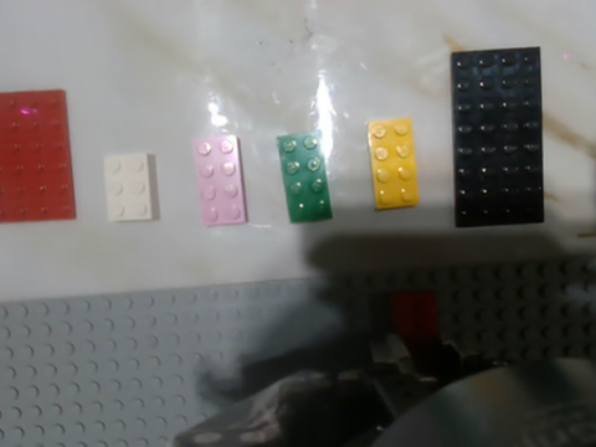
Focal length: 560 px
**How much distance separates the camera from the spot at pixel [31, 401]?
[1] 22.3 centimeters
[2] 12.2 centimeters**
[1]

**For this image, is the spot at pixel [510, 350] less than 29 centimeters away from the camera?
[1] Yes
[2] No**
[1]

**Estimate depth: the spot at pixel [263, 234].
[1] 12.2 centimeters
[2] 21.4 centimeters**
[2]

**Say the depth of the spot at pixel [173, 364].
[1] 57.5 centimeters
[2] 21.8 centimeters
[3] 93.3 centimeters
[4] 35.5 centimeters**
[2]

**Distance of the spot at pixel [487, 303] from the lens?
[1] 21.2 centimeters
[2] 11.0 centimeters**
[1]

